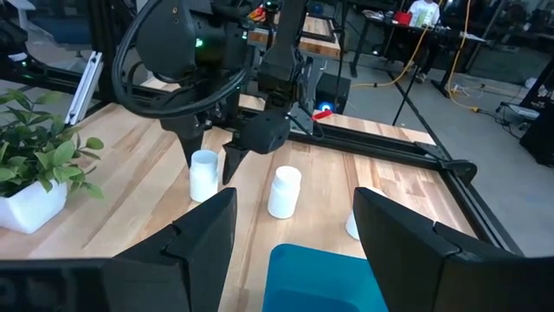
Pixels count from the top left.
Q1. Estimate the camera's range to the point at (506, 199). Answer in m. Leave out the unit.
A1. 2.132

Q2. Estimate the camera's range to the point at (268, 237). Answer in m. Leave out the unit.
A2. 0.381

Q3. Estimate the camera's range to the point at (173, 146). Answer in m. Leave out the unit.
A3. 0.518

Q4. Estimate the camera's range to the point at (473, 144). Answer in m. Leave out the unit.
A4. 2.888

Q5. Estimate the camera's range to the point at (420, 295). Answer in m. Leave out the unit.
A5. 0.068

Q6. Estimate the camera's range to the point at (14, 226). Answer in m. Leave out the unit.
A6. 0.318

